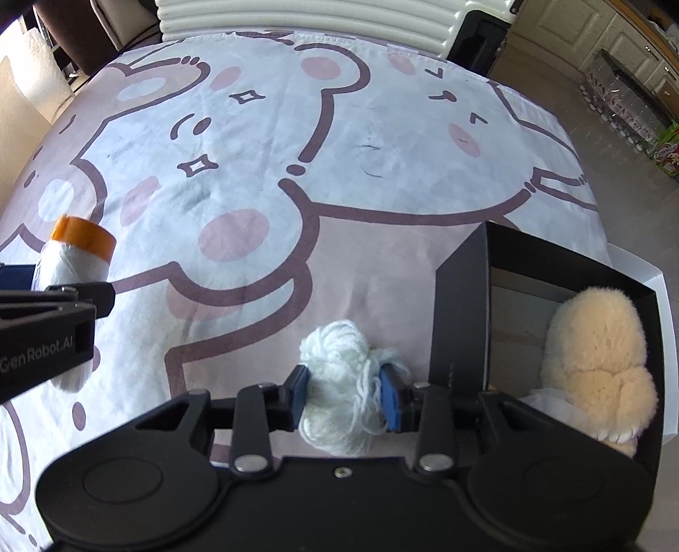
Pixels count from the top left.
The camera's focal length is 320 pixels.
How far away does pixel (212, 141) sit from the point where this was shot?

233 millimetres

Less than 200 millimetres from the camera: is that where pixel (475, 73) is?

Nope

Which lies at the greater depth: pixel (331, 52) or pixel (288, 322)?

Pixel (331, 52)

